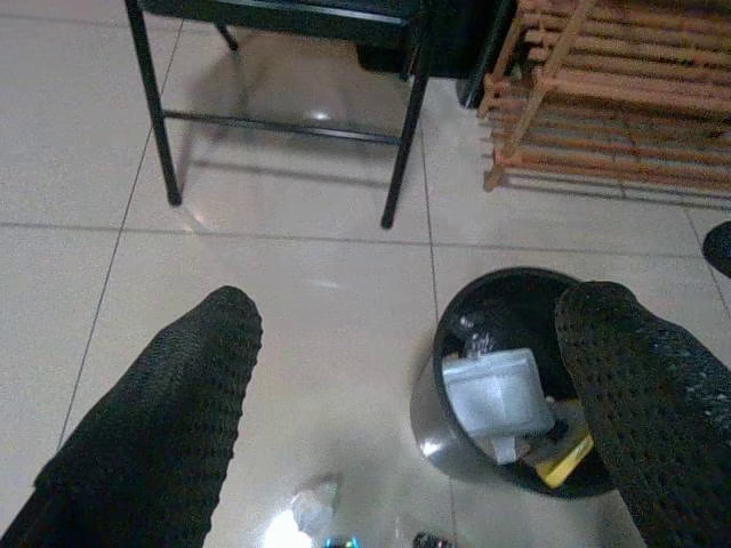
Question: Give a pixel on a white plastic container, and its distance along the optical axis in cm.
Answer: (495,391), 63 centimetres

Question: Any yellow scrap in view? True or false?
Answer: True

